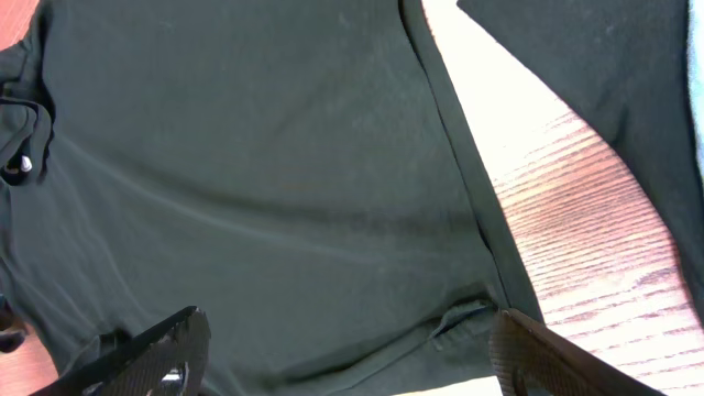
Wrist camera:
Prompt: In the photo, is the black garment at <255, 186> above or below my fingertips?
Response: In the photo, the black garment at <255, 186> is above the fingertips.

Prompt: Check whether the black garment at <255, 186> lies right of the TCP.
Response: no

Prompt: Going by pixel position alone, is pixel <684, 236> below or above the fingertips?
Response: In the photo, pixel <684, 236> is above the fingertips.

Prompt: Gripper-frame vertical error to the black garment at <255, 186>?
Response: In the end effector's frame, the vertical correction needed to align with the black garment at <255, 186> is 3.7 cm down.

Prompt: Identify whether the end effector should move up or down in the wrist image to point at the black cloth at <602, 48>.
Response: It has to go up to point at the black cloth at <602, 48>.

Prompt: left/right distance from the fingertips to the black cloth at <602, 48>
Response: 11.9 cm right, approximately.

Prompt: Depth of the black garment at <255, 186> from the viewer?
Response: The black garment at <255, 186> sits about 27.9 cm away.

